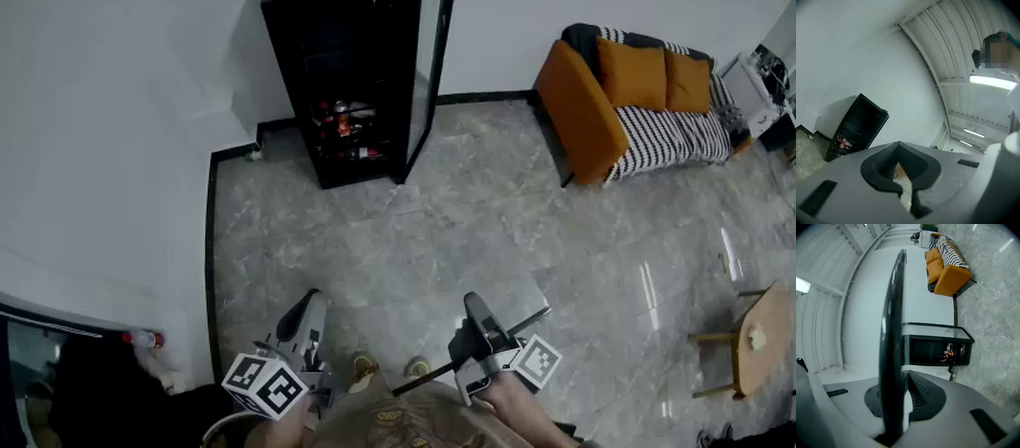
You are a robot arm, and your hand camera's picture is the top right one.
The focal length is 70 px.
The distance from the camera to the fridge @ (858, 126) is 0.8 m.
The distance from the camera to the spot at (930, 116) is 2.3 m.
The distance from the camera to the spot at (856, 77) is 0.8 m.
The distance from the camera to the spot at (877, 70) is 0.9 m.
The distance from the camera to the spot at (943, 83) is 1.8 m.
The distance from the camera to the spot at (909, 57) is 1.3 m.
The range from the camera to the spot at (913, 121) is 1.8 m.
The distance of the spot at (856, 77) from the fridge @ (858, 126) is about 0.8 m.
